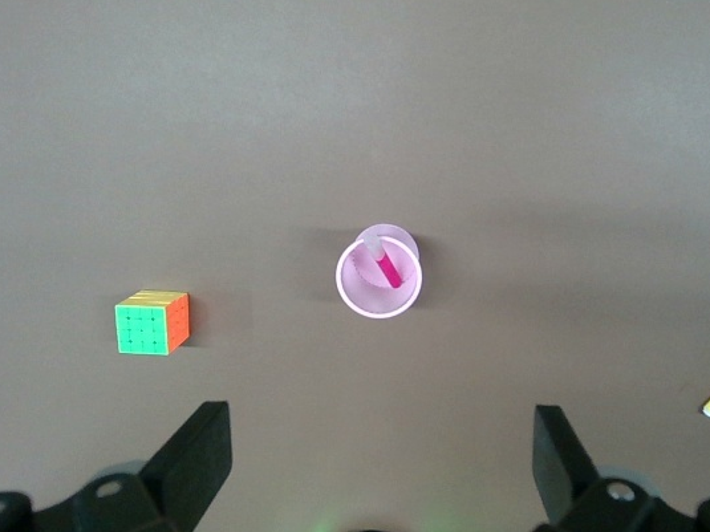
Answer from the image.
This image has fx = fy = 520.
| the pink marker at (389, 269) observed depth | 61.3 cm |
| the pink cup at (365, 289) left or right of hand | Left |
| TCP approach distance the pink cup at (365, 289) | 44.0 cm |
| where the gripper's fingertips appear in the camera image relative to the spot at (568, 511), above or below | Above |
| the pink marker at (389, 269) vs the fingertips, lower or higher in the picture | Higher |
